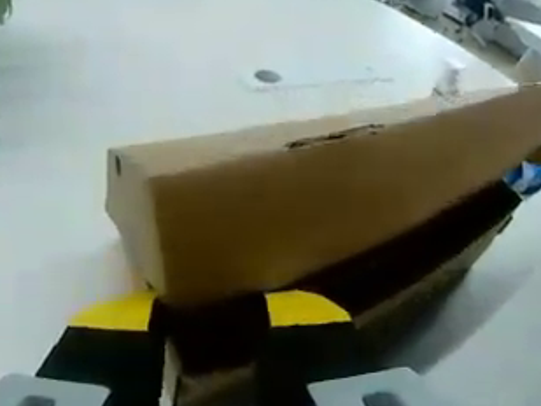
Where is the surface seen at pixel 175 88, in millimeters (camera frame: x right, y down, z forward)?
(-122, -149, 457)

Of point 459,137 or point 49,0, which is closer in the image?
point 459,137

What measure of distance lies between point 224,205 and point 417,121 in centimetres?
8.2

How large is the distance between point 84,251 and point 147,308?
0.202 m

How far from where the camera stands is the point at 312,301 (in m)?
0.103

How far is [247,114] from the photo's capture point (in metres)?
0.440

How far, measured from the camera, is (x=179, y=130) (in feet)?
1.293

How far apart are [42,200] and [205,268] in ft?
0.847

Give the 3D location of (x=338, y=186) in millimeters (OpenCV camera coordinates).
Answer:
(22, -5, 118)

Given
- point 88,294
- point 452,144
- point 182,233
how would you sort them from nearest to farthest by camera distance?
1. point 182,233
2. point 452,144
3. point 88,294

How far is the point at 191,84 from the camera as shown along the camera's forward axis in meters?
0.470

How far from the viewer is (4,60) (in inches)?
17.21

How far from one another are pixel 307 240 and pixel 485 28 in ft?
16.586

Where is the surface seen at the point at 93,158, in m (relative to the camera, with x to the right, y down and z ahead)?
(-0.174, -0.041, 0.337)

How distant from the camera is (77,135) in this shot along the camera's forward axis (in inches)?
13.98

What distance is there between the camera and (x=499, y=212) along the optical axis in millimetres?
264

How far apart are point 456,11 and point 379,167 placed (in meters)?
5.081

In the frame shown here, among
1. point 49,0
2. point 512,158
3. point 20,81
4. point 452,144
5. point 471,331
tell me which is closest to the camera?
point 452,144

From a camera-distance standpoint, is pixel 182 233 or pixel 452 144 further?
pixel 452 144

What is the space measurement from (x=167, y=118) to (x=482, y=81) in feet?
2.295

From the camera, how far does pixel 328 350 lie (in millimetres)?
80

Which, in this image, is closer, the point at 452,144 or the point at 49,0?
the point at 452,144

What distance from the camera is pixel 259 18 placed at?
2.365ft
